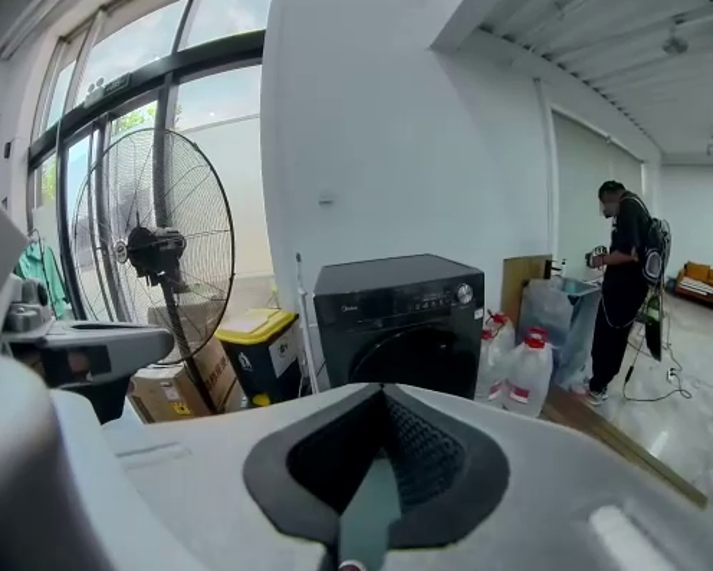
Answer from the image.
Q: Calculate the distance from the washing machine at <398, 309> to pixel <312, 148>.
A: 42.8 inches.
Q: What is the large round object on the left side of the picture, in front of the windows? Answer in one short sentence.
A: It is a large black fan.
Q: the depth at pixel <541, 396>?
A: 33.3 inches.
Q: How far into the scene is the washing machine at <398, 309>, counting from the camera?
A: 25.8 inches.
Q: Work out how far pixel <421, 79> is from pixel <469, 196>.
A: 35.0 inches.
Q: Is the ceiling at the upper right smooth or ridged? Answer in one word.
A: Ridged
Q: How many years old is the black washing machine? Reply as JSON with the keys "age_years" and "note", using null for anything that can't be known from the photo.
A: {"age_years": null, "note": "The photo can't show how old the washing machine is."}
